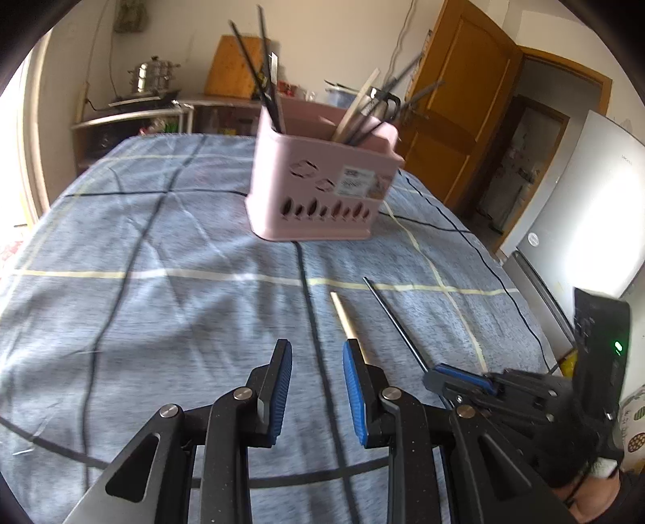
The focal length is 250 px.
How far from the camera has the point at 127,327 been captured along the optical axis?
5.38 inches

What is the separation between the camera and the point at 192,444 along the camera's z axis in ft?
0.20

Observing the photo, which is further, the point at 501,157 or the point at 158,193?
the point at 501,157

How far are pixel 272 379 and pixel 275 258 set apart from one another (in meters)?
0.16

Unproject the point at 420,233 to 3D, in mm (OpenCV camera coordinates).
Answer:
(156, -75, 355)

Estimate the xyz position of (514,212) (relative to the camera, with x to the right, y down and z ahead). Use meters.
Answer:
(3.055, -1.091, 2.882)

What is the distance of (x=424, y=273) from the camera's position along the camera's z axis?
0.919 feet

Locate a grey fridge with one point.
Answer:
[581, 202]

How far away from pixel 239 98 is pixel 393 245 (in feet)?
4.75

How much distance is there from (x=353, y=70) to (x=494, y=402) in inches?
70.81

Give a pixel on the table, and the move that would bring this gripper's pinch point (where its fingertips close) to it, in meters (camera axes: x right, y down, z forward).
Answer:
[141, 250], offset (-0.167, -0.064, 0.057)

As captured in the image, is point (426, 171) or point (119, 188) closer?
point (119, 188)

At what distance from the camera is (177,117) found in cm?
87.4

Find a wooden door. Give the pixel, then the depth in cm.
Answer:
[456,101], 107.2 cm

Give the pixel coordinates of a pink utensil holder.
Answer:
[323, 190]

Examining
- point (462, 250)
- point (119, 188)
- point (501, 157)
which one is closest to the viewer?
point (119, 188)

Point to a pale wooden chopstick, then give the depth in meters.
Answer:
(345, 317), 0.200 meters

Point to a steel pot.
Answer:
[153,77]

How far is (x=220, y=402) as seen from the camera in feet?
0.23

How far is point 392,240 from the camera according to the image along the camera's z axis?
1.015 feet

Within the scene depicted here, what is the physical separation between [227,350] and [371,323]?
0.392ft

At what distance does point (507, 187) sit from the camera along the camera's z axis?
8.797 ft

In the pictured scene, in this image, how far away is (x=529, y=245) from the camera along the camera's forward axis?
2.356ft
